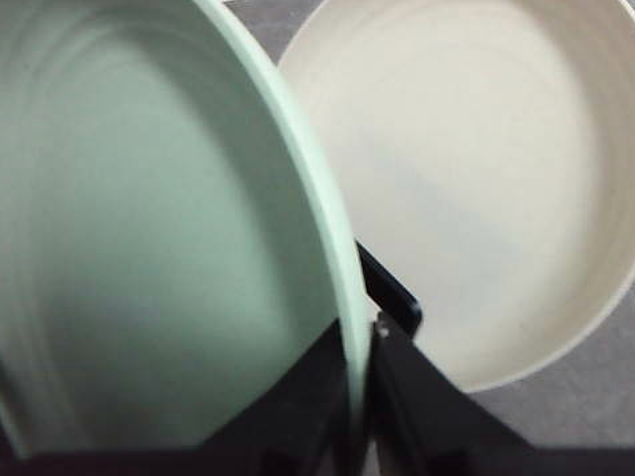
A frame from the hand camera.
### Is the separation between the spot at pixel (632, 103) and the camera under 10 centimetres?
No.

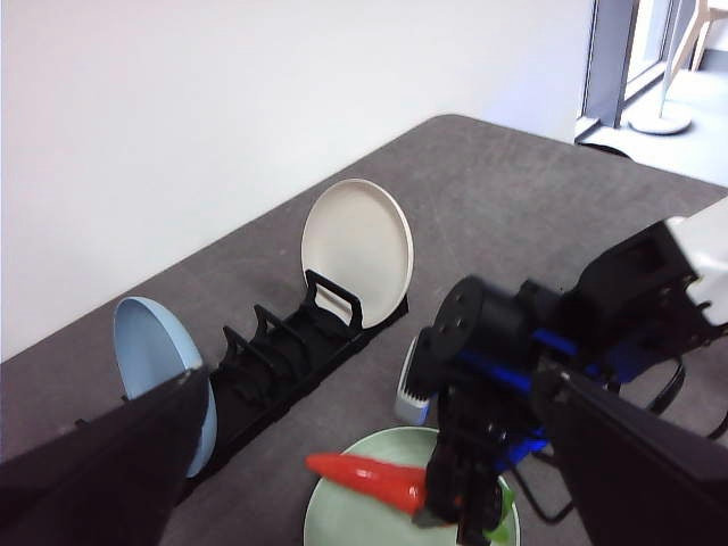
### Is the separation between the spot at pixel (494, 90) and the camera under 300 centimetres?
Yes.

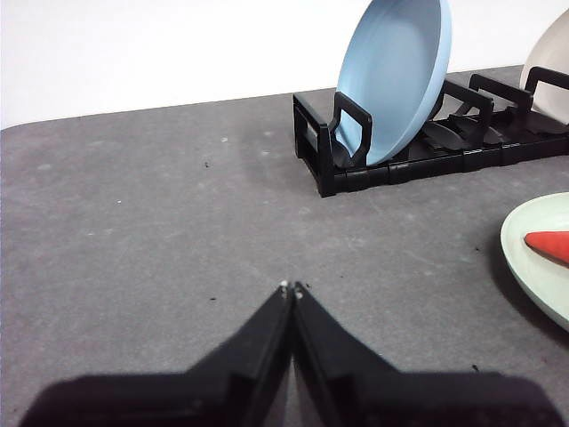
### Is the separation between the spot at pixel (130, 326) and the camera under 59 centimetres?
Yes.

